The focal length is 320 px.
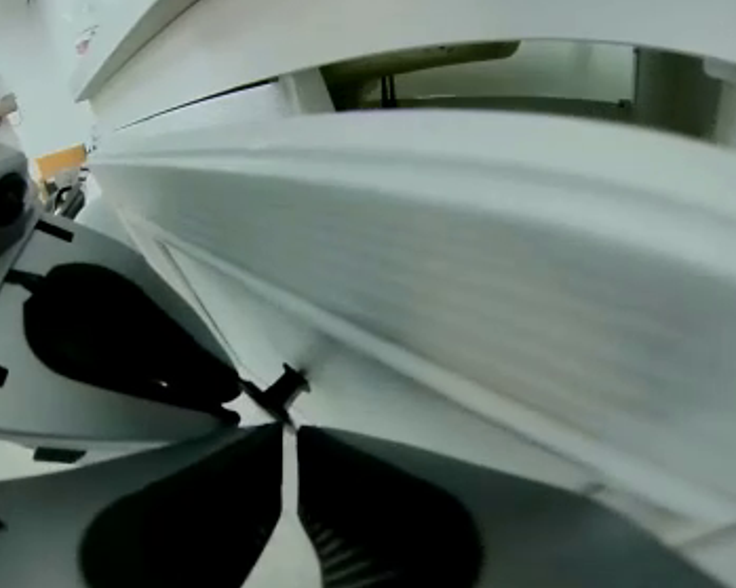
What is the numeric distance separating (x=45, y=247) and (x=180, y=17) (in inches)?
11.45

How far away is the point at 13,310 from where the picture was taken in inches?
2.45

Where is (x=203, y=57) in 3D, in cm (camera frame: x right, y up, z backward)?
(-14.7, 22.6, -22.6)

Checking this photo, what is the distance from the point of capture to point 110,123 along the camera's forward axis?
1.424ft

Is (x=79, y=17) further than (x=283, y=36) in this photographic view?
Yes

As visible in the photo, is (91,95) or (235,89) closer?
(235,89)

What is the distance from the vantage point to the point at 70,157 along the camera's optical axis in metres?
1.973

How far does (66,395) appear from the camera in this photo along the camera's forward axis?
6.9 cm

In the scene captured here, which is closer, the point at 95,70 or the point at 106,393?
the point at 106,393

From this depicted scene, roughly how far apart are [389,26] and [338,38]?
0.036 metres

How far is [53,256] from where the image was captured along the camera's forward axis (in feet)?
0.274

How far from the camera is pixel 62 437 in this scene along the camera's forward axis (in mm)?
62

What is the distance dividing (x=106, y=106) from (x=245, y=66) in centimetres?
46.5

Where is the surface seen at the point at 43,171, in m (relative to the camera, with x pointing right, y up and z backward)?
(-2.894, 1.099, -1.812)

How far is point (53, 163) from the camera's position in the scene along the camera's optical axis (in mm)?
1878

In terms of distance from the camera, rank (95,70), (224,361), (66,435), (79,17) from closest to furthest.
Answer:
(66,435) < (224,361) < (95,70) < (79,17)

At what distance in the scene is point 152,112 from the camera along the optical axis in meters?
0.329

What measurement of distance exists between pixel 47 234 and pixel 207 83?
0.244 meters

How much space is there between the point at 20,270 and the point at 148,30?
332 mm

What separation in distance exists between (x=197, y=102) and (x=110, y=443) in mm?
337

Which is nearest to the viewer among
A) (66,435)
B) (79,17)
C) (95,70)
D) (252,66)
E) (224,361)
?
(66,435)

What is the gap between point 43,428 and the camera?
0.190ft

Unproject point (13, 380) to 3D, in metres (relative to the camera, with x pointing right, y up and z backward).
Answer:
(-0.101, -0.029, -0.056)
